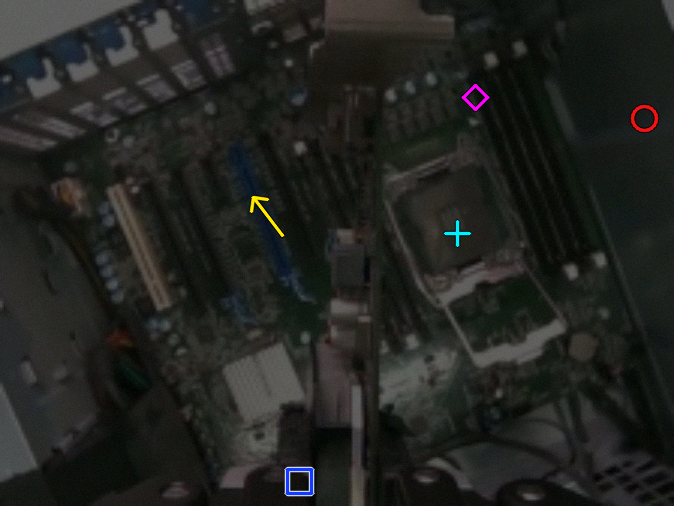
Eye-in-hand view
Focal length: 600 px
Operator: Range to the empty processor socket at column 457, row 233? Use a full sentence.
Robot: From the viewpoint of this photo, the empty processor socket at column 457, row 233 is 401 mm away.
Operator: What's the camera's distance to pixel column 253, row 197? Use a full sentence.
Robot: Pixel column 253, row 197 appears at a camera distance of 382 mm.
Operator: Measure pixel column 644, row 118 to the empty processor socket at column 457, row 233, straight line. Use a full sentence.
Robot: Taking depth into account, pixel column 644, row 118 and the empty processor socket at column 457, row 233 are 132 mm apart.
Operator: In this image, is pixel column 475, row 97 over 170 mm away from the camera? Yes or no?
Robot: Yes
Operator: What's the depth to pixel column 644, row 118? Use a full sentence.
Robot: The range from the camera to pixel column 644, row 118 is 313 mm.
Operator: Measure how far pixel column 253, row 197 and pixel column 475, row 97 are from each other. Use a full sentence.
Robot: Pixel column 475, row 97 lies at a distance from pixel column 253, row 197 of about 162 mm.
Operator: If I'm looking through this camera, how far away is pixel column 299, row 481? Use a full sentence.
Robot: The picture puts pixel column 299, row 481 at a depth of 104 mm.
